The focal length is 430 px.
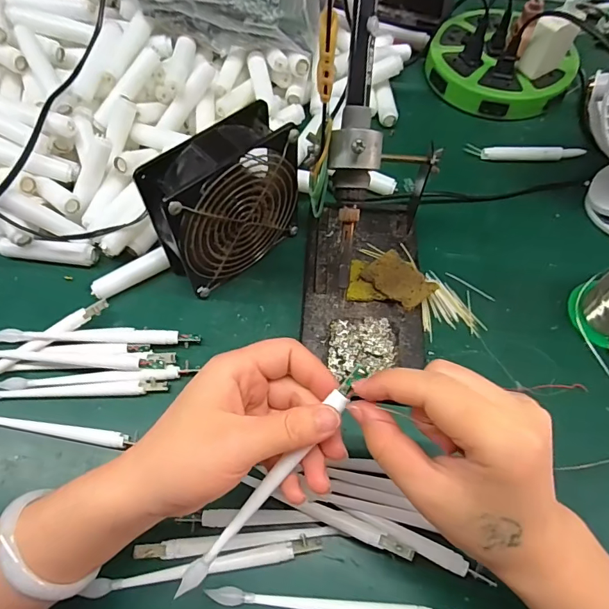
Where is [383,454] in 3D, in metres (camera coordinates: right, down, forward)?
(0.038, 0.073, 0.205)

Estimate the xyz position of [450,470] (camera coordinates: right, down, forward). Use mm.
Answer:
(67, 77, 196)

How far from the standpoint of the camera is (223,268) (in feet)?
1.244

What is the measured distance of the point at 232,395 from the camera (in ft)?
0.717

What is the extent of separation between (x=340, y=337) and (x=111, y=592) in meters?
0.242

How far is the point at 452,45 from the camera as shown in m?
0.548

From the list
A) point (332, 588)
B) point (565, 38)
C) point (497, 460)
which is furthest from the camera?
point (565, 38)

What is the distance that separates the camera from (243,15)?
17.73 inches

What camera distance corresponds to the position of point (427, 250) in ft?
1.377

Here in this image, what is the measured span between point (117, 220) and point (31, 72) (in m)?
0.184

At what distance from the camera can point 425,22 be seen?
591 mm

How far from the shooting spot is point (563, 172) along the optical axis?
1.574 ft

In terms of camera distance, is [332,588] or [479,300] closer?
[332,588]

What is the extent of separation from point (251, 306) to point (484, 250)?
228mm

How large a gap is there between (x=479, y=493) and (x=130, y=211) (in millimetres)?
364

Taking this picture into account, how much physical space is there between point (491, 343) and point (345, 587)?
0.744 feet

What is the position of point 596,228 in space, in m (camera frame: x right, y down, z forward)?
(0.284, -0.071, 0.438)

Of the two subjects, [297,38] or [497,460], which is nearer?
[497,460]

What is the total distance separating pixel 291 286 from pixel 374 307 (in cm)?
7.9

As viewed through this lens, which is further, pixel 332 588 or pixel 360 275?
pixel 360 275

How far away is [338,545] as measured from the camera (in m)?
0.285

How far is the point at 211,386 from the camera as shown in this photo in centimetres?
22.1

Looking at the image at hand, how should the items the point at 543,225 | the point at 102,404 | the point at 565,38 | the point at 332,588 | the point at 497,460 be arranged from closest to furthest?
the point at 497,460 < the point at 332,588 < the point at 102,404 < the point at 543,225 < the point at 565,38
